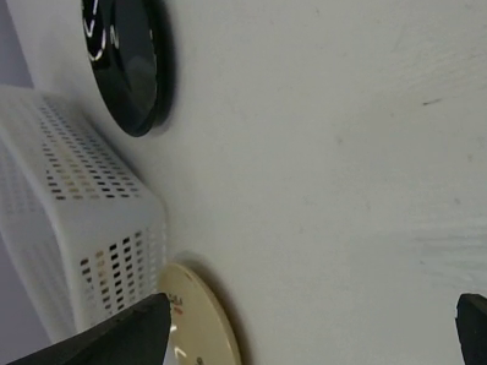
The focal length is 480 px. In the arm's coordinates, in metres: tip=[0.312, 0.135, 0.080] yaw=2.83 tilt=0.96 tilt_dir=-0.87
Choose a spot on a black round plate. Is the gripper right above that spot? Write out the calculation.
Black round plate: pixel (121, 25)
Where the gripper would land: (482, 232)
Gap right in the picture ≈ -0.351 m
Gap up in the picture ≈ 0.089 m
Picture right, in the arm's axes = (cos(yaw), sin(yaw)) = (cos(2.83), sin(2.83)) = (-0.952, 0.307)
Picture up, in the arm's axes = (-sin(yaw), cos(yaw)) = (-0.307, -0.952)
Move = gap right × picture right + gap up × picture up = -0.351 × (-0.952, 0.307) + 0.089 × (-0.307, -0.952) = (0.307, -0.192) m
Target = tip + move = (0.312, 0.135) + (0.307, -0.192) = (0.619, -0.057) m
Distance to move = √(0.307² + (-0.192)²) = 0.362 m
Lined up (within 0.02 m)? 0.362 ≥ 0.02, so no
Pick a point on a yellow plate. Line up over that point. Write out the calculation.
Yellow plate: pixel (203, 341)
Where the gripper would land: (482, 232)
Gap right in the picture ≈ -0.276 m
Gap up in the picture ≈ -0.198 m
Picture right, in the arm's axes = (cos(yaw), sin(yaw)) = (cos(2.83), sin(2.83)) = (-0.952, 0.307)
Picture up, in the arm's axes = (-sin(yaw), cos(yaw)) = (-0.307, -0.952)
Move = gap right × picture right + gap up × picture up = -0.276 × (-0.952, 0.307) + (-0.198) × (-0.307, -0.952) = (0.324, 0.104) m
Target = tip + move = (0.312, 0.135) + (0.324, 0.104) = (0.636, 0.239) m
Distance to move = √(0.324² + 0.104²) = 0.340 m
Lined up to begin with (within 0.02 m)? 0.340 ≥ 0.02, so no
